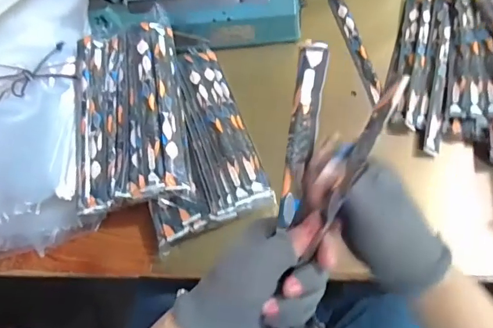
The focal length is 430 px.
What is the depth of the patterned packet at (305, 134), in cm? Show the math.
Edges: (316, 42), (289, 226)
Real size ≈ 13.4 cm
Size in pixels = √((316 - 289)² + (226 - 42)²) = 186 px
Depth = focal length · real size / size in pixels = 430 · 13.4 / 186 = 31.0 cm
